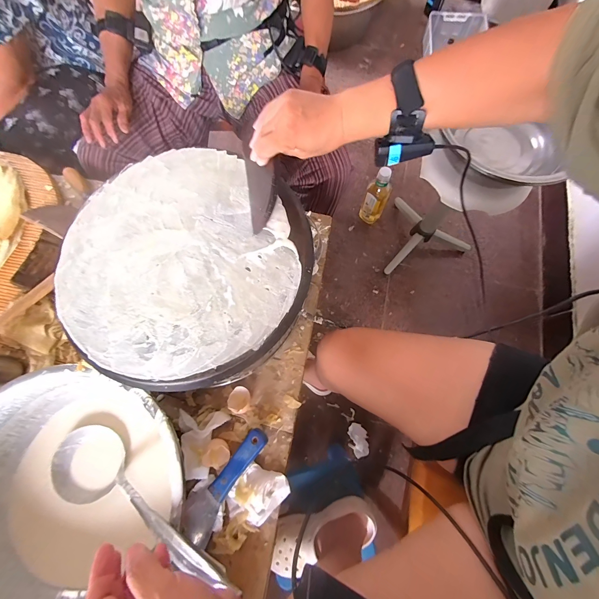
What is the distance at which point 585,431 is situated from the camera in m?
0.21

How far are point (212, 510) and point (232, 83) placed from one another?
2.807 ft

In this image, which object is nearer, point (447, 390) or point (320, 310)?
point (447, 390)

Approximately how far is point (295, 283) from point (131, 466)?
0.39m

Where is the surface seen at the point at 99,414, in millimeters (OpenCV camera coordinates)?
(-344, 198, 483)

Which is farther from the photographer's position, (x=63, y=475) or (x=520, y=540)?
(x=63, y=475)

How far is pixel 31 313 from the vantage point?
53.7cm

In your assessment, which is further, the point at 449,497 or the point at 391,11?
the point at 391,11

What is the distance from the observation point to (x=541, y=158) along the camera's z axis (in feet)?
1.88

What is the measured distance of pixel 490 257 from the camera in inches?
41.76

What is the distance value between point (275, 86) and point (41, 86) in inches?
24.49

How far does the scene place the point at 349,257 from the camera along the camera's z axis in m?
1.08

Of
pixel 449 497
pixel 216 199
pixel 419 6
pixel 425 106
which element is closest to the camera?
pixel 425 106

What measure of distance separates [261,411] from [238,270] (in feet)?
0.85

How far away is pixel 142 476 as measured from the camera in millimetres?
428

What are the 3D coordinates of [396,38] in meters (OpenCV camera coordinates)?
(0.461, -1.245, 1.339)

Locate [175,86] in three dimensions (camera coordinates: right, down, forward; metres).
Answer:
(-0.294, -0.505, 0.668)

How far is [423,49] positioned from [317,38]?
99.1 cm

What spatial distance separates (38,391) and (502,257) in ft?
4.45

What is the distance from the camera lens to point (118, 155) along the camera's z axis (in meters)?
0.67

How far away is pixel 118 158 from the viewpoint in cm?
67.5

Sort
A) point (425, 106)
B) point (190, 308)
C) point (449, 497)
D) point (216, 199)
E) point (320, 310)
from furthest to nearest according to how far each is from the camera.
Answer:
1. point (320, 310)
2. point (449, 497)
3. point (216, 199)
4. point (190, 308)
5. point (425, 106)

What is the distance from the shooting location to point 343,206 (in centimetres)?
112.3
